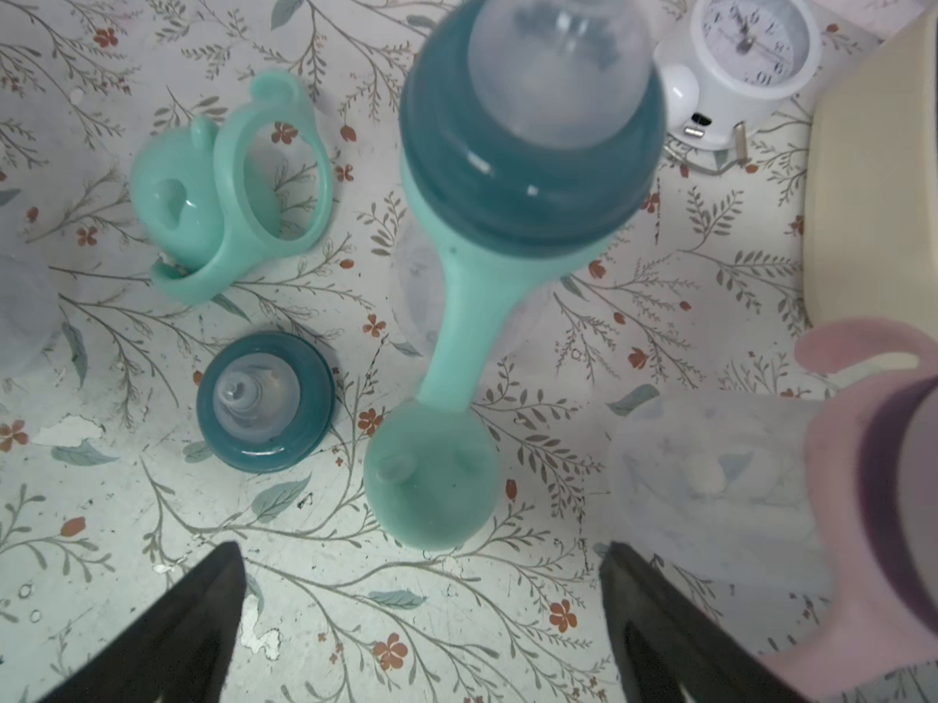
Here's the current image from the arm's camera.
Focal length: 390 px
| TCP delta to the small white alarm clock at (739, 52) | right by 8 inches / up by 5 inches / forward by 9 inches |
